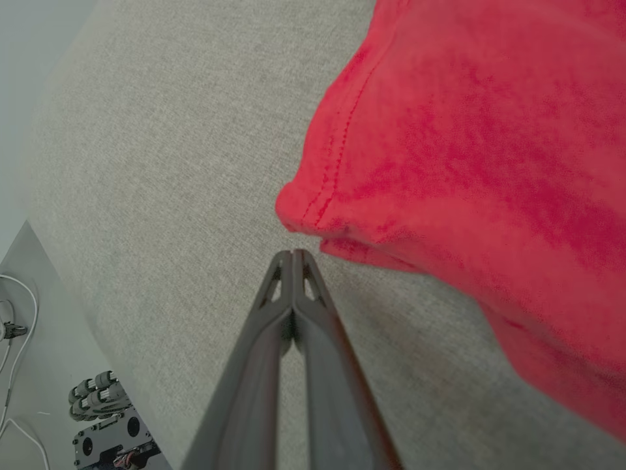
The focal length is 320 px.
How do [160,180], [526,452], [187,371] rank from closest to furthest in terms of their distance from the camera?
1. [526,452]
2. [187,371]
3. [160,180]

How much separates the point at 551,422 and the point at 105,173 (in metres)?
0.287

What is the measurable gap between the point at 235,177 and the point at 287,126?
3.8 centimetres

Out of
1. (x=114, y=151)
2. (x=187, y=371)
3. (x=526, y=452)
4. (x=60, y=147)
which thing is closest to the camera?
(x=526, y=452)

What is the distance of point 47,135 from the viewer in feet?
1.018

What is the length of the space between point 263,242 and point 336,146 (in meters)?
0.064

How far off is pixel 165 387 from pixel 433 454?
5.36 inches

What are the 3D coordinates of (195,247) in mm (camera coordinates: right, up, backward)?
(-65, -7, -173)

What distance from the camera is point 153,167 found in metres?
0.207

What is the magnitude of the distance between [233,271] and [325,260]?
0.050 metres

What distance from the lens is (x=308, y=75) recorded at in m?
0.166

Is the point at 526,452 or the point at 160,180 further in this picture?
the point at 160,180

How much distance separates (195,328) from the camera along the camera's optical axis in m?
0.163

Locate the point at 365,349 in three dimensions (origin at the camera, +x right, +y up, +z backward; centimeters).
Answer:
(2.0, -4.3, -12.3)

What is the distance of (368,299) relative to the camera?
126 mm

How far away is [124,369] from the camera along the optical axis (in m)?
0.191

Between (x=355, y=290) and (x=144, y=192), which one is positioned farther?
(x=144, y=192)

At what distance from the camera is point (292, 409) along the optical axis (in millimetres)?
129

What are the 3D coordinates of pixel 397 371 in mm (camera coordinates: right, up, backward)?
(30, -48, -117)

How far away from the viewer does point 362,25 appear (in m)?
0.161

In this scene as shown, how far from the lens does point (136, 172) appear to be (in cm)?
21.5

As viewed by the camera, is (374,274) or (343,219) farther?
(374,274)

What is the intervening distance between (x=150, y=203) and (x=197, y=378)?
11.3 centimetres
